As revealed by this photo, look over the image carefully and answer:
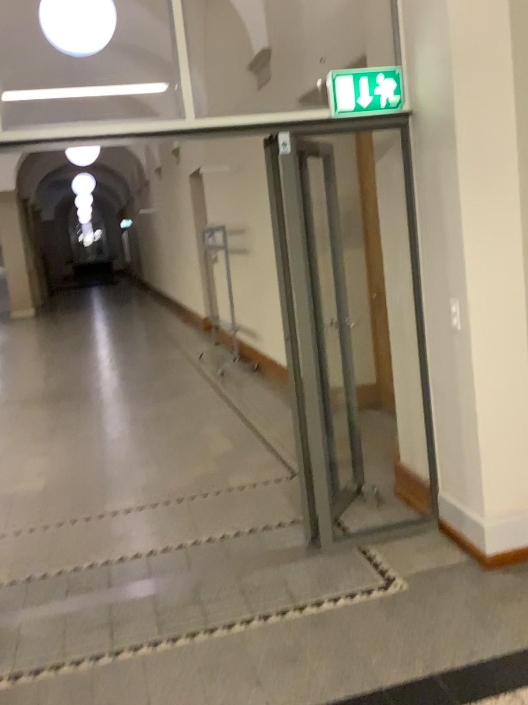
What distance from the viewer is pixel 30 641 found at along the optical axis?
10.7 ft

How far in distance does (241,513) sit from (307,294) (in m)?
1.42

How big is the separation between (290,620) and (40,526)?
78.3 inches

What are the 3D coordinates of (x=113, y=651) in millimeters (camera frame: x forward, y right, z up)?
(3107, -615, -1224)

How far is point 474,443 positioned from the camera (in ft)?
11.3

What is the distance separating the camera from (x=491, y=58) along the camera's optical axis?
3.14 m

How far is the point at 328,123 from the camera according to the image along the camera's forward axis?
136 inches

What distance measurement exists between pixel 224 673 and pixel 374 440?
236cm

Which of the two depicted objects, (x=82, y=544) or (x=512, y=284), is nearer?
(x=512, y=284)

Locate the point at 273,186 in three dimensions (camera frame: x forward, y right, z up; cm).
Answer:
(355, 5, 81)

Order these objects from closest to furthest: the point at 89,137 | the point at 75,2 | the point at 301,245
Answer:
1. the point at 89,137
2. the point at 301,245
3. the point at 75,2

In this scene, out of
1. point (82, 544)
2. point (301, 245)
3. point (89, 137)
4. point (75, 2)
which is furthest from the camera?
point (75, 2)

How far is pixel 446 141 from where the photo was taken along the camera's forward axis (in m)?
3.24

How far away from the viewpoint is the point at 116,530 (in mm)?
4343

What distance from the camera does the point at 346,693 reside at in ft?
8.73

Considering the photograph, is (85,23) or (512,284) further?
(85,23)

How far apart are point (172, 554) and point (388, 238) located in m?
2.04

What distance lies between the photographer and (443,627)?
2.99 meters

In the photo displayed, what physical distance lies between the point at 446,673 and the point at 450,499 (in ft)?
3.99

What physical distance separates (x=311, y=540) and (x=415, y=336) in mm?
1215

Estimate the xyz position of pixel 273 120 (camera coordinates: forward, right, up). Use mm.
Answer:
(3387, 43, 1083)

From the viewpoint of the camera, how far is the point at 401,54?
3547mm

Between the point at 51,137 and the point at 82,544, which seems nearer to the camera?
the point at 51,137
